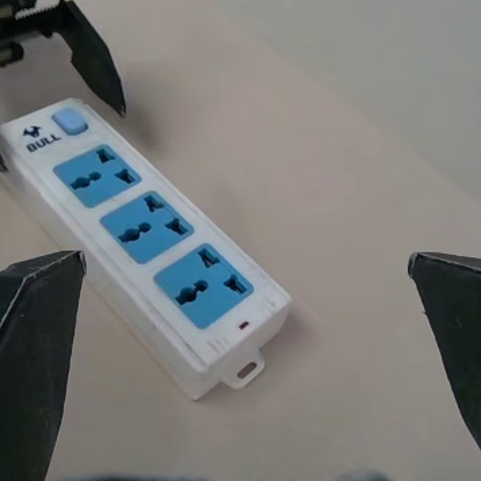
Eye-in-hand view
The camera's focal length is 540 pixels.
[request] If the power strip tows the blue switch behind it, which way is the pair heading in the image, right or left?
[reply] Right.
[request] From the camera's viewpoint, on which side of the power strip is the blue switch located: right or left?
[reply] Left.
